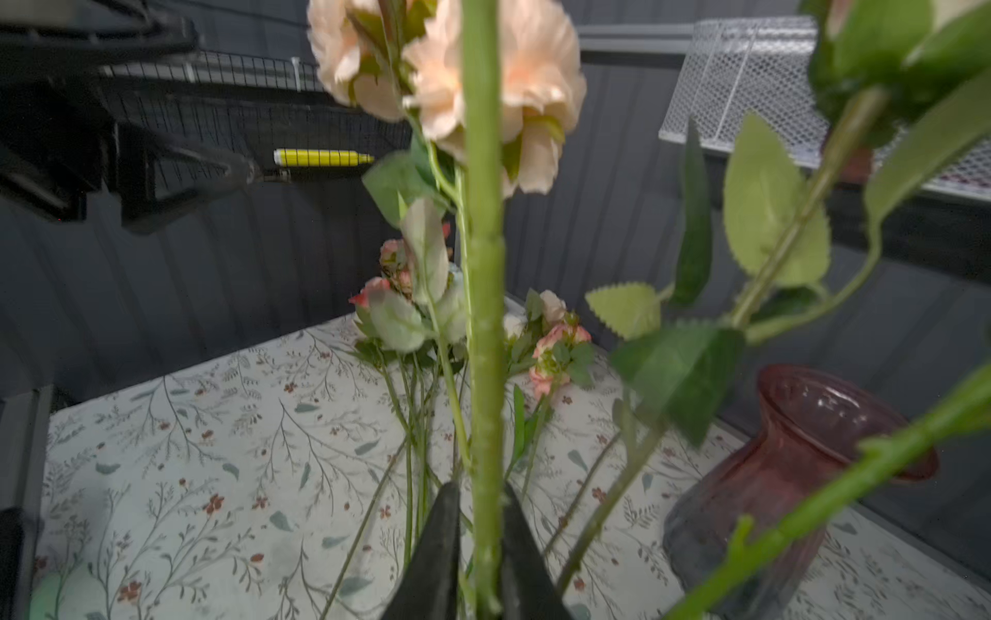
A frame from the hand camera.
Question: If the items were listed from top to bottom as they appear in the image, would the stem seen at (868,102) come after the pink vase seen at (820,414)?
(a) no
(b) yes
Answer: (a) no

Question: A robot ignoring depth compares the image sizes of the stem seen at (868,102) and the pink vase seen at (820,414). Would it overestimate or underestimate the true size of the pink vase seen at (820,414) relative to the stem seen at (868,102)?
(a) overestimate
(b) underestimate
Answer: (b) underestimate

